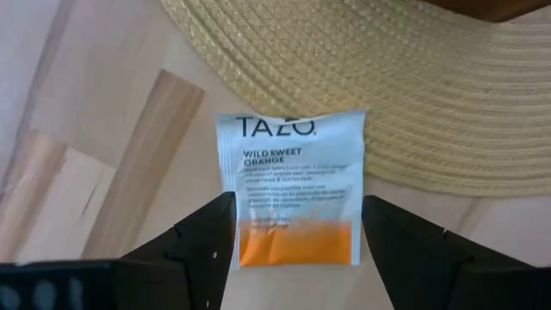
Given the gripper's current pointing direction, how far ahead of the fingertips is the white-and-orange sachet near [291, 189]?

About 0.8 in.

